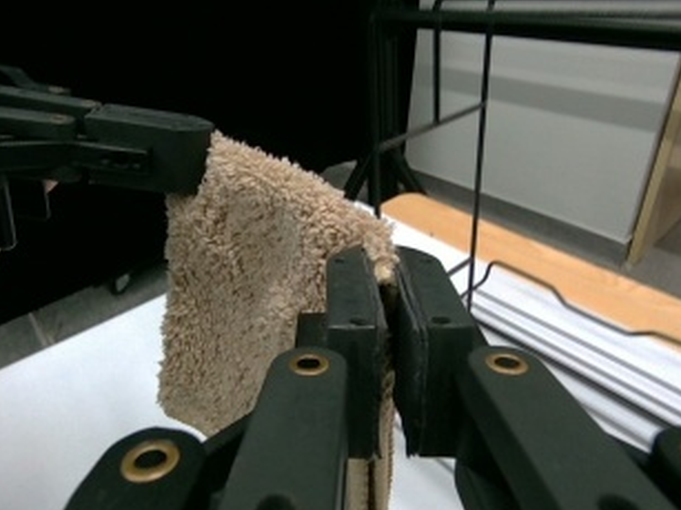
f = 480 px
Quick sanity check: the spot at pixel (x=375, y=466) more than 0.2 feet out from the camera? Return a boolean. Answer: true
what is distance between the spot at pixel (x=604, y=249) and the spot at pixel (x=564, y=147)
Report lengths in feet. Round it. Answer: roughly 1 foot
What's the camera depth reading for the spot at pixel (x=604, y=249) in feet? Round it. Answer: roughly 5 feet
Going by depth from the camera, is the spot at pixel (x=378, y=231) the nearer one relative to the spot at pixel (x=495, y=69)? Return a boolean. Answer: true
distance camera the spot at pixel (x=657, y=382)
Report lengths in feet. Round it. Answer: roughly 1 foot
What's the distance to the spot at pixel (x=564, y=147) from the camera position in feet? Round it. Answer: roughly 5 feet
Are the camera and the spot at pixel (x=513, y=158) separated by more than 9 feet? Return a boolean. Answer: false
